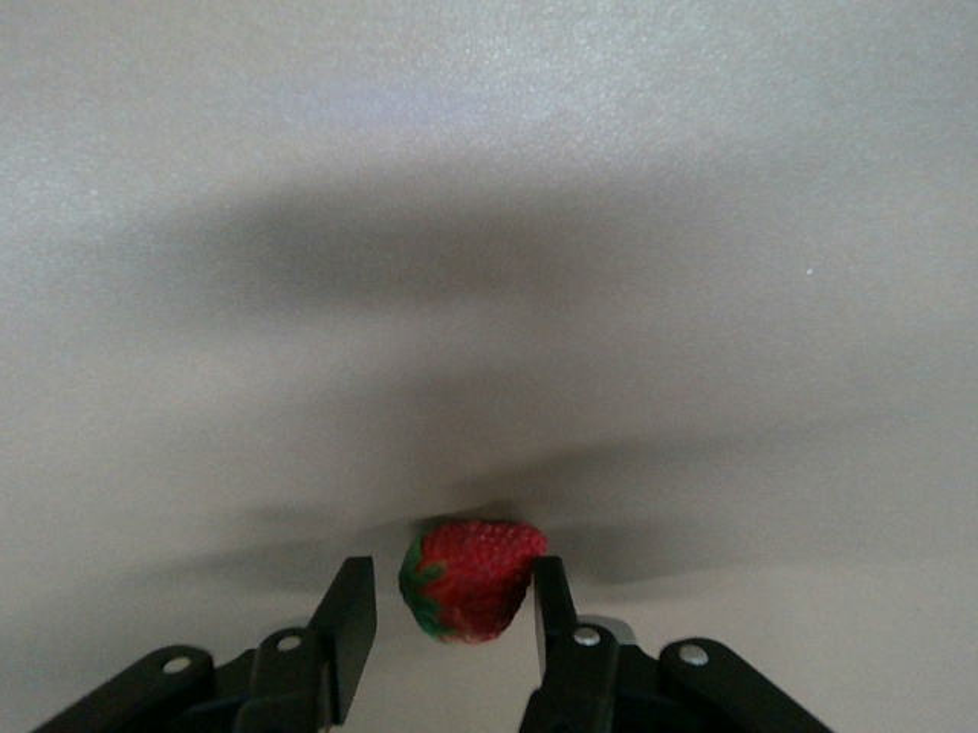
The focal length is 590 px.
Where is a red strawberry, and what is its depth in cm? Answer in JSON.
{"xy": [466, 571], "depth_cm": 14.1}
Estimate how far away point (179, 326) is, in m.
0.146
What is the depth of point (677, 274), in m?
0.135
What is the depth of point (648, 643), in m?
0.173
